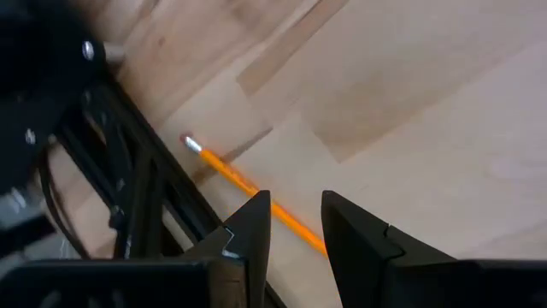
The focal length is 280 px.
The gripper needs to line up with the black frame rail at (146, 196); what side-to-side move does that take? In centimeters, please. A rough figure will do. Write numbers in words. left by ten centimetres
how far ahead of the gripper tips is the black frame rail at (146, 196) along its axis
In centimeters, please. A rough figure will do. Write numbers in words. seven centimetres
